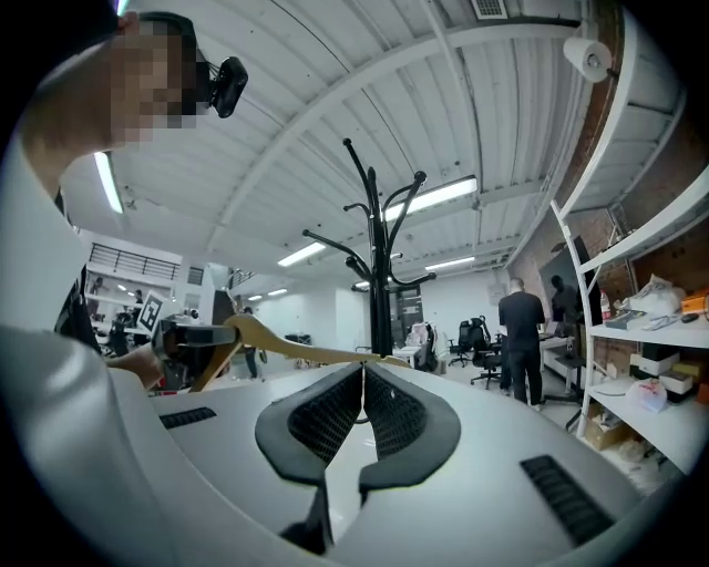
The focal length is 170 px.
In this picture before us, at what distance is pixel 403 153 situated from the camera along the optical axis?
1.47m

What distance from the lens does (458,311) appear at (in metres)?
4.57

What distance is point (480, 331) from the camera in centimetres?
262.1

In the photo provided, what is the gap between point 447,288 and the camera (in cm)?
480.7

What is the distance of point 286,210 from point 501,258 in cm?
535.8

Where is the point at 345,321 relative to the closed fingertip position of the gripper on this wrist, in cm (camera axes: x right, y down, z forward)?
(-43.5, 107.4, 450.4)

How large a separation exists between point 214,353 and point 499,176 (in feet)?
9.45

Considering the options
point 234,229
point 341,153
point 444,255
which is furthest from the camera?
point 444,255

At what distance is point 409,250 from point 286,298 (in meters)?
4.04

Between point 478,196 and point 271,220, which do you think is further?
point 271,220

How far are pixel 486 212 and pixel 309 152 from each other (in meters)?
2.84

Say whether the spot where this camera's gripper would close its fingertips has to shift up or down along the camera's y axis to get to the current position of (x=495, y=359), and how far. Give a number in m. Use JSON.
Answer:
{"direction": "down", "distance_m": 1.215}

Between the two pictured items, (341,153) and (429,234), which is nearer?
(341,153)

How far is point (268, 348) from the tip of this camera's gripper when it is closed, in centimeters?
16.0

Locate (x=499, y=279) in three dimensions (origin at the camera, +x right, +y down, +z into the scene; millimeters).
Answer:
(4080, -65, 4104)

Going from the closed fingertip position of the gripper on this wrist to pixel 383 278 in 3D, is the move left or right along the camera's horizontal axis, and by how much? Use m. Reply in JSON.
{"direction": "right", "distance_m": 0.060}

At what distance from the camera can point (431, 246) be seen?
3.73m

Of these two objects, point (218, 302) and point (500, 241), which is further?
point (218, 302)

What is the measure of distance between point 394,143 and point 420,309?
446.7 centimetres

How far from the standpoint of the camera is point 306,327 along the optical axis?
475.2 centimetres

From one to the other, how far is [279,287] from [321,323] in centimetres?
176.9

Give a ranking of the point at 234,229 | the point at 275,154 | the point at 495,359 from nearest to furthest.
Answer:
1. the point at 275,154
2. the point at 495,359
3. the point at 234,229

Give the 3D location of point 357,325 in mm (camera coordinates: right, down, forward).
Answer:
(-102, 1264, 4772)

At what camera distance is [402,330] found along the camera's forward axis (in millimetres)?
3322

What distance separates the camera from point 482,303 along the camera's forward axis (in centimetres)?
428.1

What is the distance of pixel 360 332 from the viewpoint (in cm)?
477.1

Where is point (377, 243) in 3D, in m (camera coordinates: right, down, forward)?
(0.040, -0.095, 0.403)
